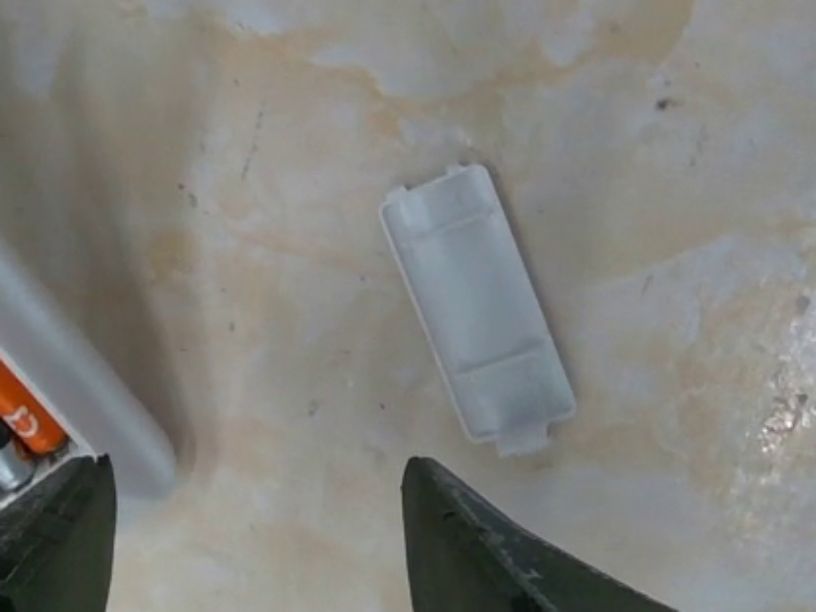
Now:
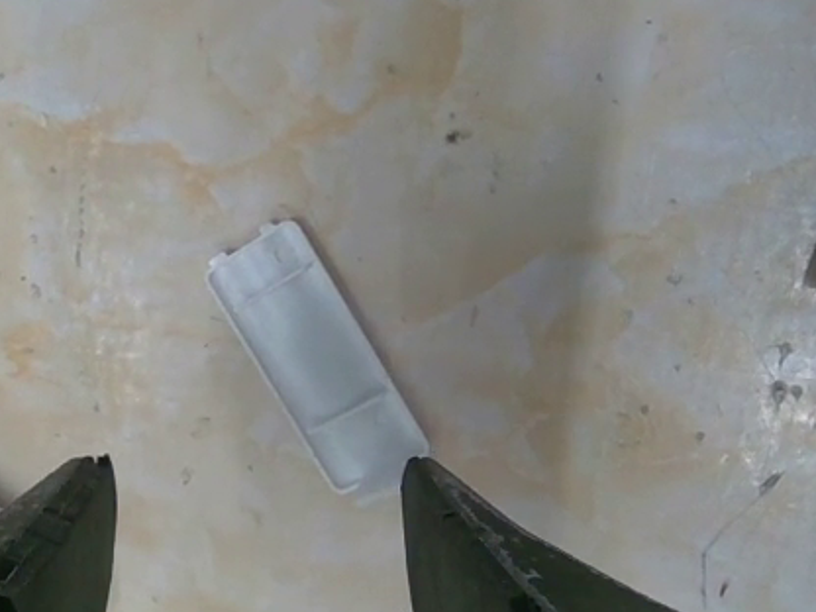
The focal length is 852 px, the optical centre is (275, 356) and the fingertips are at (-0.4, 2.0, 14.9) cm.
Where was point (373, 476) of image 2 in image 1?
[510, 430]
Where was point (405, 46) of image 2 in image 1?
[633, 7]
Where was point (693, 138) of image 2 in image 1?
out of view
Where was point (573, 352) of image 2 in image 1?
[741, 332]
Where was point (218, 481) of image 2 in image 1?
[346, 416]
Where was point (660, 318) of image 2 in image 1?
out of view
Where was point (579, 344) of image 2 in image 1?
[749, 325]
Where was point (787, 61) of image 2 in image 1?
out of view
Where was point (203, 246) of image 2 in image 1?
[380, 178]
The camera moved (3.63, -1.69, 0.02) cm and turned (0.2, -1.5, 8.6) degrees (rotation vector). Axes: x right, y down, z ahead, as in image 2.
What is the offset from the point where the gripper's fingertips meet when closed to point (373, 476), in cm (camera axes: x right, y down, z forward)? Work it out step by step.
Same point in image 1: (510, 430)
Lens distortion: small
Corrected for the turn = (510, 430) rotated by (-0.2, 1.5, -8.6) degrees = (543, 396)
Shift in x = 543 − 373 = 170 px
Pixels from centre = 543 − 275 = 268 px
Depth = (focal length × move right − pixels from centre × move ahead) / shift = (852 × 3.63 − 268 × 0.02) / 170 = (3092.76 − 5.36) / 170 = 3087.4 / 170 = 18.2 cm
Right of the camera = (x − centre x) × depth / focal length = (373 − 275) × 18.2 / 852 = 2.1 cm
Down from the camera = (y − centre y) × depth / focal length = (476 − 356) × 18.2 / 852 = 2.6 cm
From the fingertips = (right, down, depth) − fingertips = (2.1, 2.6, 18.2) − (-0.4, 2.0, 14.9) = (2.5, 0.6, 3.3) cm
Between the fingers? no
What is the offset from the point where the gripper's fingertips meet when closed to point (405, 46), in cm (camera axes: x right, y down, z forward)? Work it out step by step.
Same point in image 1: (633, 7)
Lens distortion: small
Corrected for the turn = (633, 7) rotated by (-0.2, 1.5, -8.6) degrees = (602, -45)
Shift in x = 602 − 405 = 197 px
Pixels from centre = 602 − 275 = 327 px
Depth = (focal length × move right − pixels from centre × move ahead) / shift = (852 × 3.63 − 327 × 0.02) / 197 = (3092.76 − 6.54) / 197 = 3086.22 / 197 = 15.7 cm
Right of the camera = (x − centre x) × depth / focal length = (405 − 275) × 15.7 / 852 = 2.4 cm
Down from the camera = (y − centre y) × depth / focal length = (46 − 356) × 15.7 / 852 = -5.7 cm
From the fingertips = (right, down, depth) − fingertips = (2.4, -5.7, 15.7) − (-0.4, 2.0, 14.9) = (2.8, -7.7, 0.8) cm
Between the fingers? no
